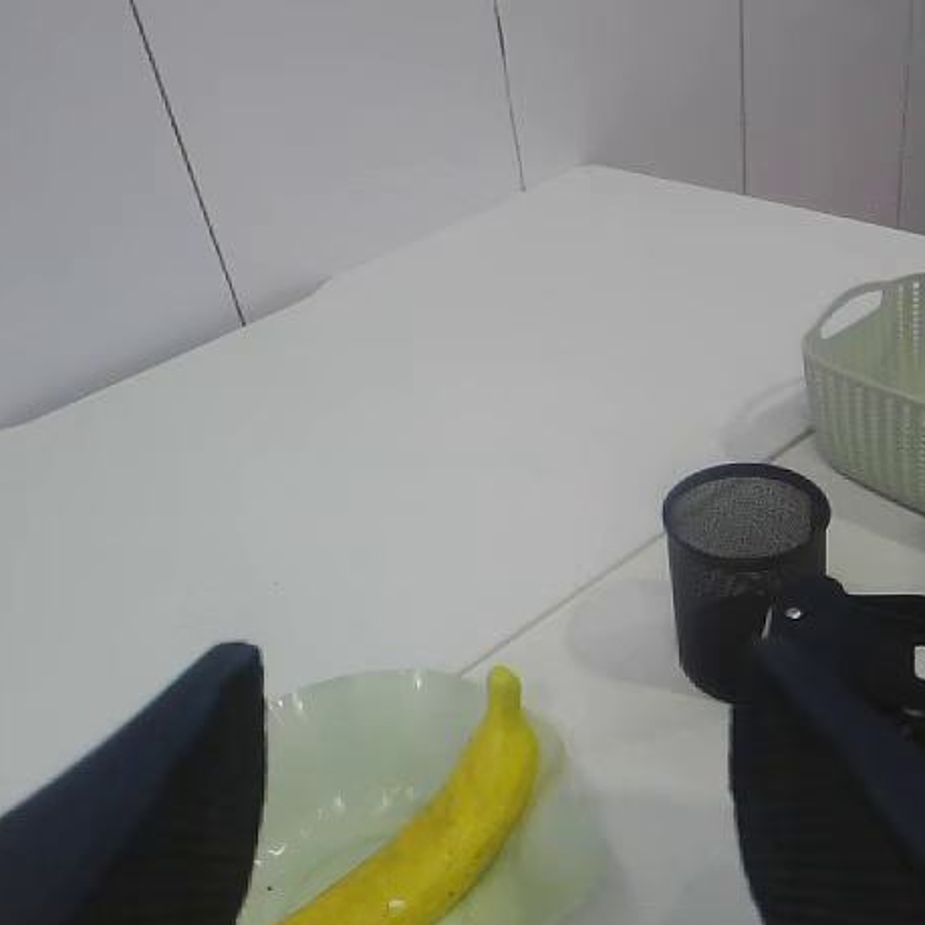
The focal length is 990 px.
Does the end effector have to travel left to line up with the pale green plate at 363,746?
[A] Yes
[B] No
A
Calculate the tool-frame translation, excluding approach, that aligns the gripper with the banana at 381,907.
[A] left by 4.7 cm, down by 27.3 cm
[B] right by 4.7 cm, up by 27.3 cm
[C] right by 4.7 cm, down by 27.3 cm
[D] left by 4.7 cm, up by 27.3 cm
A
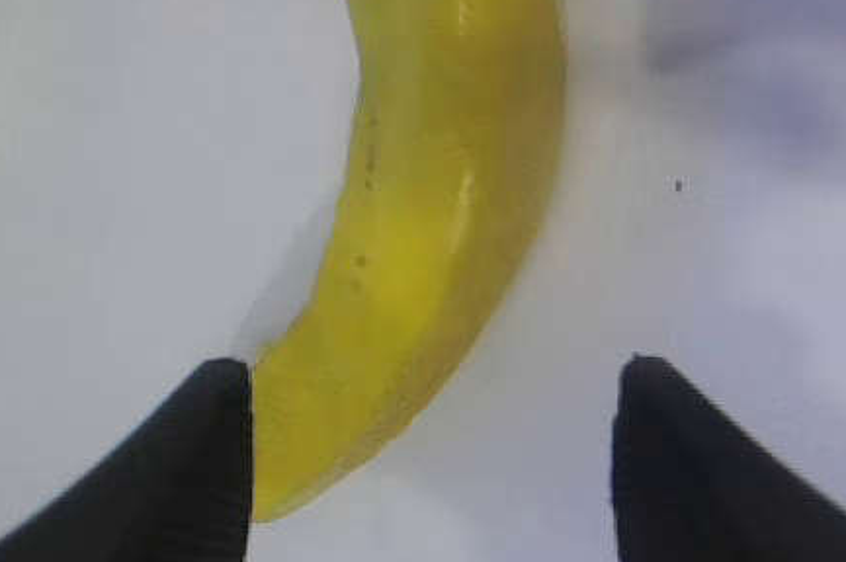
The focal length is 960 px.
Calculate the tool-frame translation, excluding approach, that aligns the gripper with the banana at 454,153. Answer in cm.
right by 0.4 cm, up by 1.8 cm
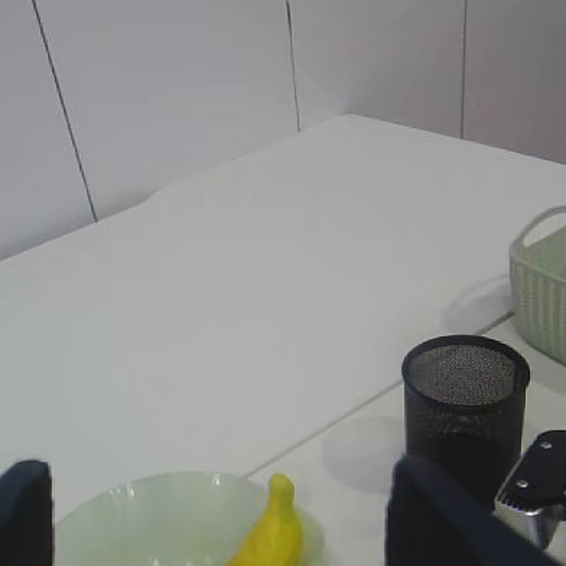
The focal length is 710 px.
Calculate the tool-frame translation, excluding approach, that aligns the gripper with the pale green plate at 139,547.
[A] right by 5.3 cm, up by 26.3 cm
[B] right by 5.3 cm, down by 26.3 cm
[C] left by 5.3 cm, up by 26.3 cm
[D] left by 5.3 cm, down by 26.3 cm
D
